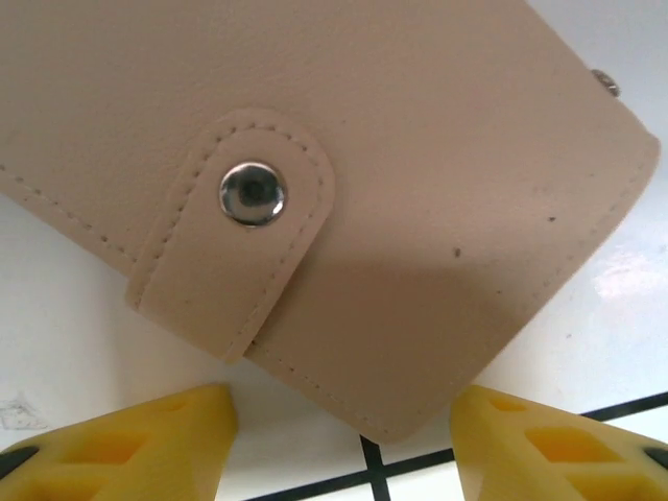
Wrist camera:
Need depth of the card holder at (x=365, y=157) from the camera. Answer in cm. 6 cm
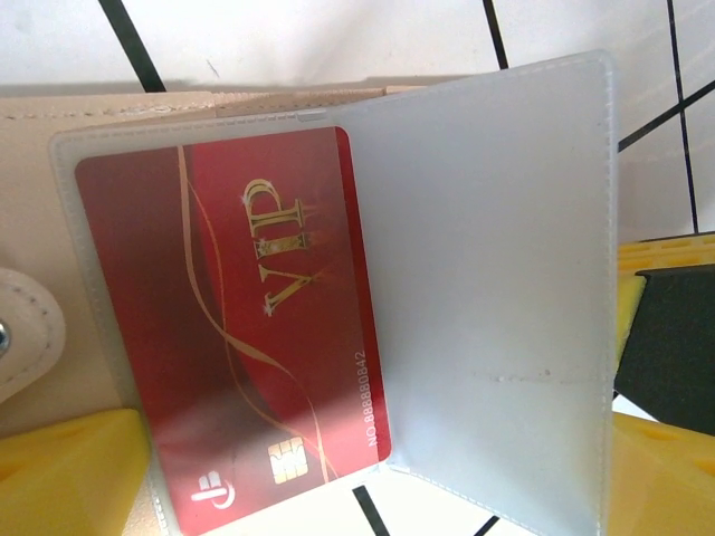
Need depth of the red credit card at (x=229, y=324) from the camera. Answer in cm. 10 cm
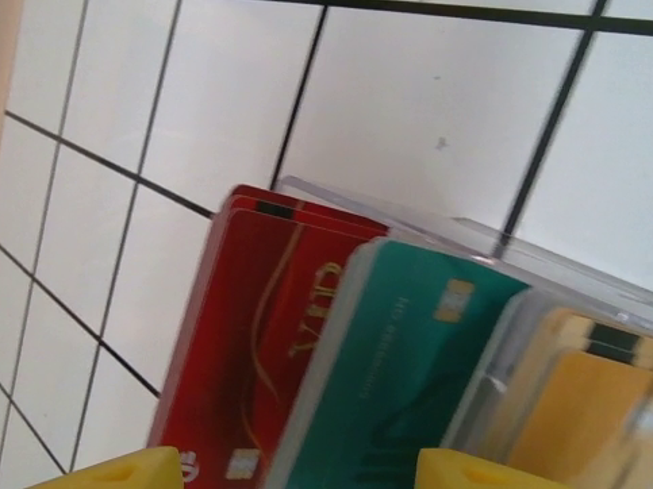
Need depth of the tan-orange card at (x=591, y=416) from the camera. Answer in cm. 11 cm
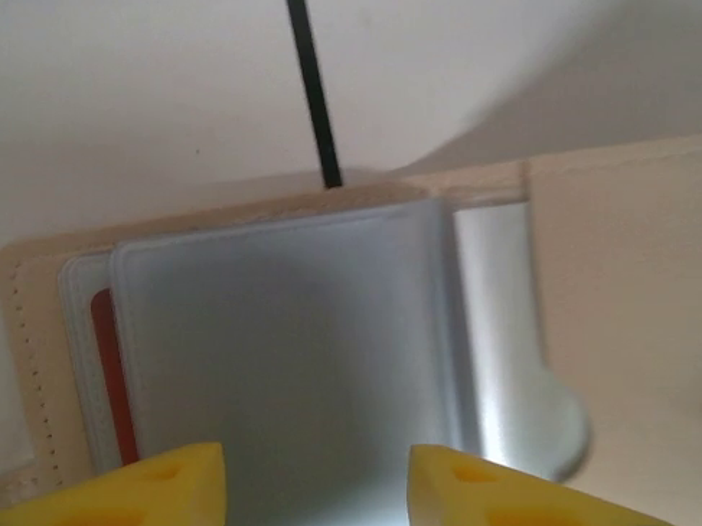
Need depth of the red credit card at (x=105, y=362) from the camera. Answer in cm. 10 cm
